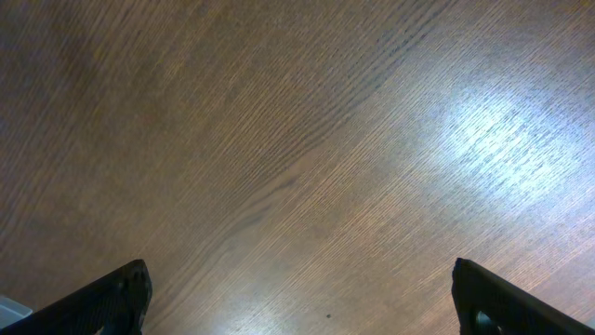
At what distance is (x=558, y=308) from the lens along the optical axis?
12.97 inches

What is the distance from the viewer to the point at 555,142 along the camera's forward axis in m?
0.261

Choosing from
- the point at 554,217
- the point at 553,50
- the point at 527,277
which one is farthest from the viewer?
the point at 527,277

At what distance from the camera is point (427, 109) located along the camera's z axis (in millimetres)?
249

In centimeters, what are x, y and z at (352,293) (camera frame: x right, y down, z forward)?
(6.2, 13.5, 32.0)

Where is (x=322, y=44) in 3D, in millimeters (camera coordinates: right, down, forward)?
(21, -93, 231)

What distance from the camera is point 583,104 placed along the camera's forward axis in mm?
249

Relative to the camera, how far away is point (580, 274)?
1.026 feet

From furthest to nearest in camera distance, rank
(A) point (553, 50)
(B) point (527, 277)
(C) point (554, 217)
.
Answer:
(B) point (527, 277)
(C) point (554, 217)
(A) point (553, 50)

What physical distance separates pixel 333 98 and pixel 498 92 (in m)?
0.136

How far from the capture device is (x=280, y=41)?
230 mm

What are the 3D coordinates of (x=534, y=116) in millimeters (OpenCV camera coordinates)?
(202, -42, 252)

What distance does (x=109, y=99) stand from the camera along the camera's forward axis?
0.800 feet

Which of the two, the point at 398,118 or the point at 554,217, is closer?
the point at 398,118

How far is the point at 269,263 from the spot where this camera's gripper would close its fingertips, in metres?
0.220

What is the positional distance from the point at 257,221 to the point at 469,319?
0.221m

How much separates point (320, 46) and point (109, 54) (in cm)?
16.3

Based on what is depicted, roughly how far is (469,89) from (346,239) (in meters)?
0.170

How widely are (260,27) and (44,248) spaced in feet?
0.974

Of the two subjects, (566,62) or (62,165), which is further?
(62,165)

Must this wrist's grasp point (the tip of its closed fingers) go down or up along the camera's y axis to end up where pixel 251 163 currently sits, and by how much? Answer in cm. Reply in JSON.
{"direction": "up", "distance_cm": 3.7}

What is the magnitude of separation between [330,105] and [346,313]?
0.746ft

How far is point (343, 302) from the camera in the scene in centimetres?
32.4

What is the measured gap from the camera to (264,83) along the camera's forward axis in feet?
0.790

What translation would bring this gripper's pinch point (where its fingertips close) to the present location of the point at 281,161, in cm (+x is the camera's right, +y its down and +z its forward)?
(-1.2, -3.9, 17.0)

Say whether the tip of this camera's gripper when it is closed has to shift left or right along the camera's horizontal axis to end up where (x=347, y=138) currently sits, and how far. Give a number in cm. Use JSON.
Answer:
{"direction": "right", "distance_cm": 4.5}

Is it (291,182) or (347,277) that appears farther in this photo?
(347,277)
